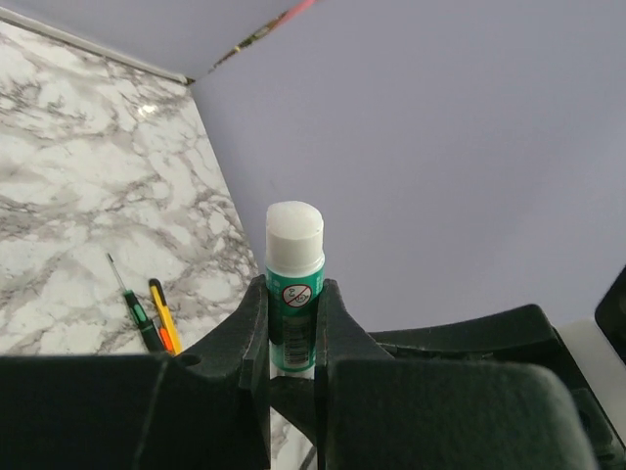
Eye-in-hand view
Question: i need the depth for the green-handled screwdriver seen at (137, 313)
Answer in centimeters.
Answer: Around 44.8 centimeters.

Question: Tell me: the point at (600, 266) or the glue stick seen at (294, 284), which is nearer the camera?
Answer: The glue stick seen at (294, 284) is closer.

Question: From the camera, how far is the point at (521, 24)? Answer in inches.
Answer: Somewhere near 22.3 inches.

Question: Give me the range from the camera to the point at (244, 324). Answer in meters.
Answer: The camera is 0.097 meters from the point at (244, 324).

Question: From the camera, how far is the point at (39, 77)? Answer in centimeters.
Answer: It's about 45.1 centimeters away.

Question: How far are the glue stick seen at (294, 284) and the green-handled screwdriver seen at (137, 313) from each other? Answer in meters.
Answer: About 0.392 meters.

